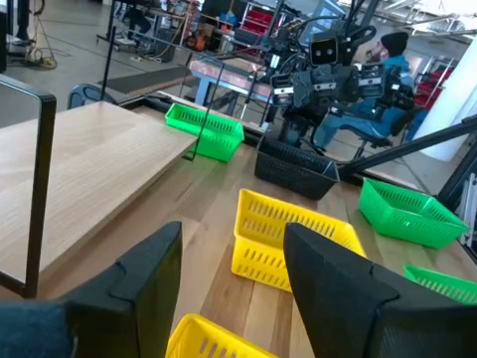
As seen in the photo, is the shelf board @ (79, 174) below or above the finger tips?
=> Above
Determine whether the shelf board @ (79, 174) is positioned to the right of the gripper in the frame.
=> No
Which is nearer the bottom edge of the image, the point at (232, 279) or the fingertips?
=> The point at (232, 279)
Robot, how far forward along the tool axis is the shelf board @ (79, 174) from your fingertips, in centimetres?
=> 25.2 centimetres
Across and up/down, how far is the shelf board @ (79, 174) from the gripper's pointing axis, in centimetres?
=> Left 16.2 centimetres and down 6.2 centimetres
